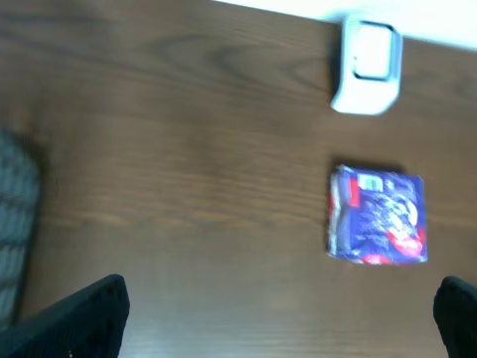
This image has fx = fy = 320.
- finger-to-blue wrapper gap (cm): 35.4
